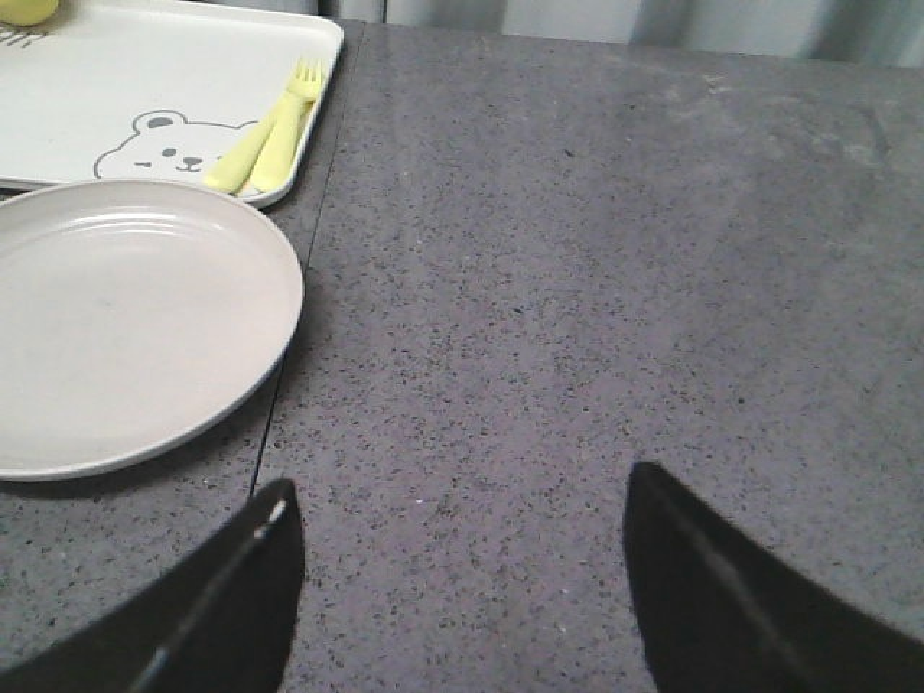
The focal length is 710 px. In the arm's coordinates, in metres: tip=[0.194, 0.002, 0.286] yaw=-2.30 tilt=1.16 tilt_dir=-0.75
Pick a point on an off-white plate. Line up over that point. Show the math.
Off-white plate: at (152, 295)
Spot straight below the gripper: below the image
Gap right in the image ≈ -0.162 m
Gap up in the image ≈ 0.229 m
Image right, in the arm's axes = (cos(yaw), sin(yaw)) = (cos(-2.30), sin(-2.30)) = (-0.666, -0.746)
Image up, in the arm's axes = (-sin(yaw), cos(yaw)) = (0.746, -0.666)
Move = gap right * image right + gap up * image up = -0.162 * (-0.666, -0.746) + 0.229 * (0.746, -0.666) = (0.279, -0.032) m
Target = tip + move = (0.194, 0.002) + (0.279, -0.032) = (0.473, -0.030) m
Length of the move = sqrt(0.279^2 + (-0.032)^2) = 0.281 m
Already lined up (within 0.02 m)? 0.281 >= 0.02, so no
